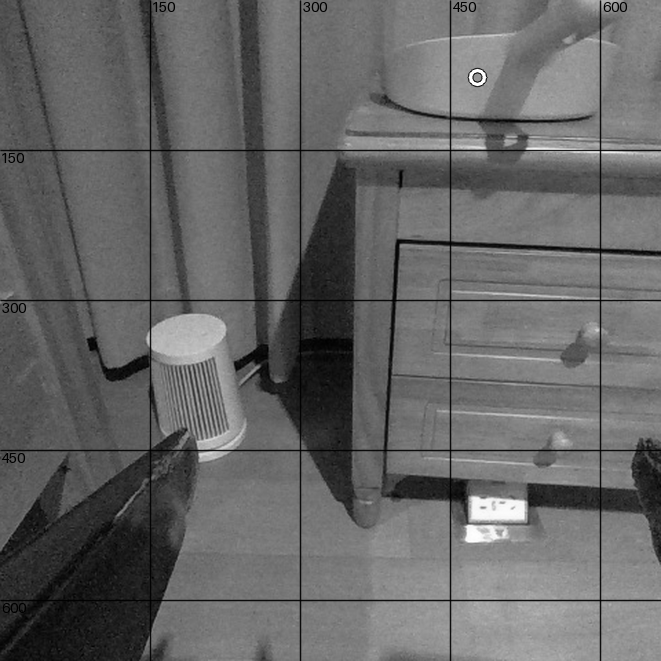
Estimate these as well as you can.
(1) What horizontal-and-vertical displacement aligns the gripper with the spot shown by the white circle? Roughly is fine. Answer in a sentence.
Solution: Shift 84 millimetres to the right and 30 millimetres up.
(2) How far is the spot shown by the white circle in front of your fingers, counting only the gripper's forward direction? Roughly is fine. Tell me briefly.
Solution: About 422 millimetres, forward only.
